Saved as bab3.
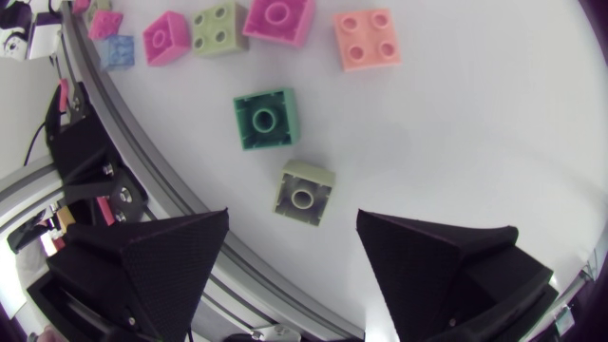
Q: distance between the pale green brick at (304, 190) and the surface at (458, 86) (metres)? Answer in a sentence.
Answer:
They're about 0.117 m apart.
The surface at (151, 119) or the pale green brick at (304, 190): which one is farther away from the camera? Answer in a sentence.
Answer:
The surface at (151, 119) is further.
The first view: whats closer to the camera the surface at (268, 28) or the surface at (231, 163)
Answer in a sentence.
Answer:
It's the surface at (268, 28).
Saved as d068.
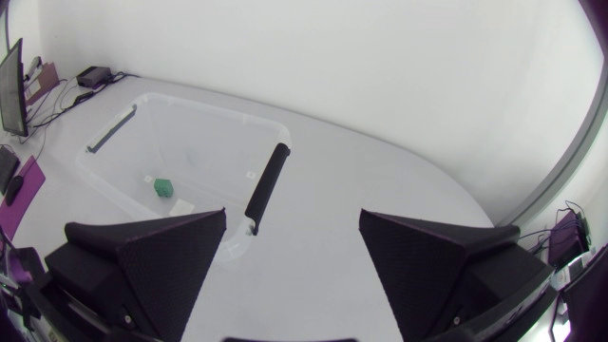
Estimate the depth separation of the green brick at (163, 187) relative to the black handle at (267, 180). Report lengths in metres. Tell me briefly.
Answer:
Just about 0.132 m.
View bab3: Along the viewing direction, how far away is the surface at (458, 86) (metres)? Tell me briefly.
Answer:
0.101 m.
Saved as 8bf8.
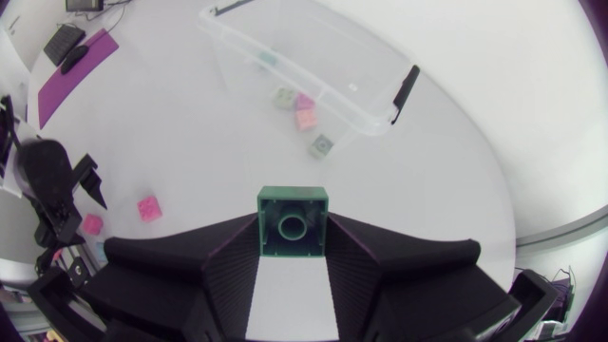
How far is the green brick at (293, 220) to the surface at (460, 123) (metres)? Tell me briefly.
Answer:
Around 0.633 m.
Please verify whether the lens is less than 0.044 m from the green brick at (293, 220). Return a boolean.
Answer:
False
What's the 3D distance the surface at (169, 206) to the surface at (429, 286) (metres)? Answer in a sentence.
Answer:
The distance is about 0.344 m.
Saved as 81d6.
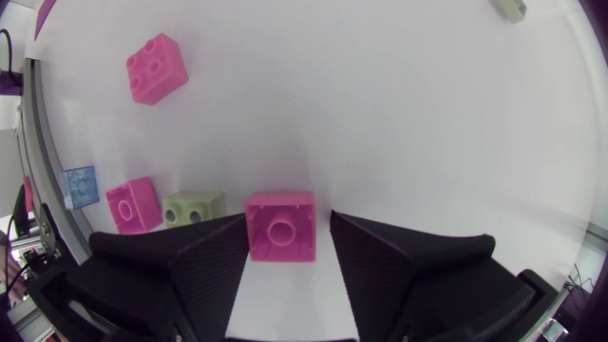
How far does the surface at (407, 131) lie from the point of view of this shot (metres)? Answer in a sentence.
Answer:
The surface at (407, 131) sits about 0.109 m away.
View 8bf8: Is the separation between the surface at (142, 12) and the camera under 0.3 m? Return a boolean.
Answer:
False
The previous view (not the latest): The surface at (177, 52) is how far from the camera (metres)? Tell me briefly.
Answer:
Roughly 0.408 m.
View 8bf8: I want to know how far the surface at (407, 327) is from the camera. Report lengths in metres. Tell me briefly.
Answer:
0.026 m.
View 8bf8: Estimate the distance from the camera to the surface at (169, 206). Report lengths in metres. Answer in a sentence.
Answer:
The depth is 0.291 m.
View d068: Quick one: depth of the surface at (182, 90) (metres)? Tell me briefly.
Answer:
About 0.638 m.
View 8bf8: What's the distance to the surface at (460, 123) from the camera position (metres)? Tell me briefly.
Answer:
Roughly 0.489 m.
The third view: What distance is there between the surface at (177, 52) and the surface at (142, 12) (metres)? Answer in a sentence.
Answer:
They're about 0.359 m apart.
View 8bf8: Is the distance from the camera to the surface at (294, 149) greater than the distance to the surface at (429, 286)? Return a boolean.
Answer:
True
